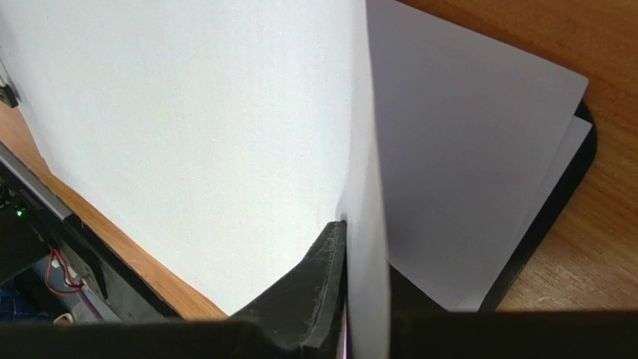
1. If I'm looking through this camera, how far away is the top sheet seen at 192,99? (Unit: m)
0.176 m
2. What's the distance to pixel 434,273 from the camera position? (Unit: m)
0.134 m
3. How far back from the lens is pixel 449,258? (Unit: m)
0.127 m
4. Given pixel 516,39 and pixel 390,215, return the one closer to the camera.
pixel 516,39
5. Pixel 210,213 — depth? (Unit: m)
0.221 m
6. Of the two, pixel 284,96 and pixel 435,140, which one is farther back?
pixel 284,96
